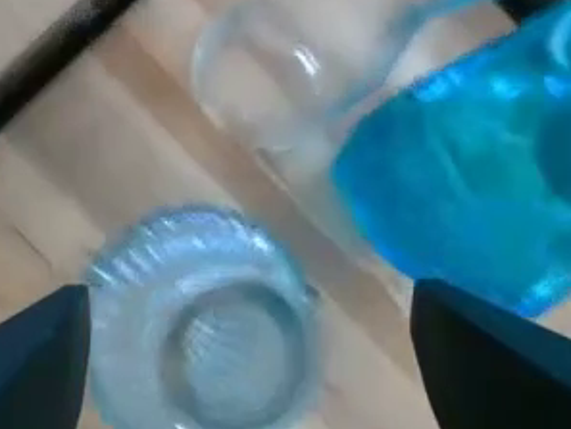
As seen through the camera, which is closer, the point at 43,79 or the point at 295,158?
the point at 43,79

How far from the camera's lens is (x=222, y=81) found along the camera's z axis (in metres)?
0.236

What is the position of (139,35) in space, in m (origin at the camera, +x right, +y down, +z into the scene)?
(-0.055, -0.068, 0.229)

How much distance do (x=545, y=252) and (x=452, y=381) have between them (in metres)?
0.078

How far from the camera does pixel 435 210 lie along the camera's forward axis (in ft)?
0.576

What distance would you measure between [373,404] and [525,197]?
122 millimetres

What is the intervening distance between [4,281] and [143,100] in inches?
3.26

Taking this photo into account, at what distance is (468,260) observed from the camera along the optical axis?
17.3 cm

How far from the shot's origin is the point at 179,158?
0.231 metres

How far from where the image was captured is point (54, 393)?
82 mm

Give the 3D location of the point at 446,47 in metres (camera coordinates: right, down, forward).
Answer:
(0.065, -0.069, 0.267)

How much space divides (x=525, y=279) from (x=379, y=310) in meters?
0.093

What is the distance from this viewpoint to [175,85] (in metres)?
0.233

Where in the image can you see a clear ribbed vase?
(202, 328)

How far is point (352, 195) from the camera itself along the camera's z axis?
0.233 m

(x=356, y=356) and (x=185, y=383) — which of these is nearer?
(x=185, y=383)

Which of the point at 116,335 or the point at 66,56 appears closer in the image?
the point at 116,335

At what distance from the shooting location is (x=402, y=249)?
8.28 inches
